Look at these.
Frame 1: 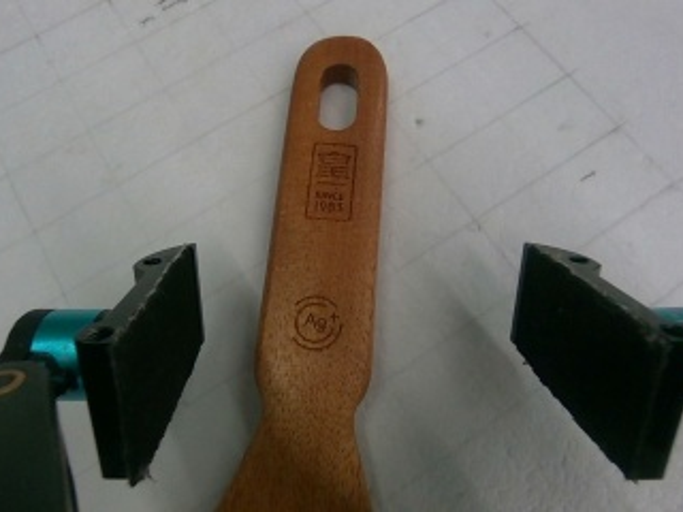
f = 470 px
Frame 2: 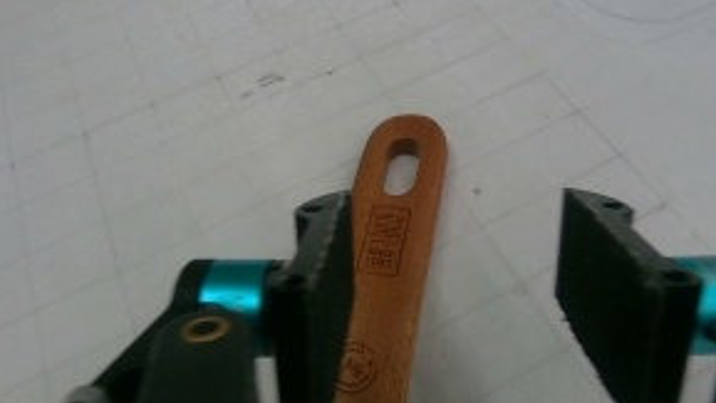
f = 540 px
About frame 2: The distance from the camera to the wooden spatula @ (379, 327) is 5 inches.
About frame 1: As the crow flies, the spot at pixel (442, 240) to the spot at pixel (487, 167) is 1 inch.
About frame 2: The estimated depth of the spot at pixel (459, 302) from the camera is 5 inches.
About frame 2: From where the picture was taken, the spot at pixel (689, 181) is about 6 inches away.
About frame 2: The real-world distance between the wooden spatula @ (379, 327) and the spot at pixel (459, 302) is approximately 1 inch.
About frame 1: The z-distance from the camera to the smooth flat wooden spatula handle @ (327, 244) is 4 inches.
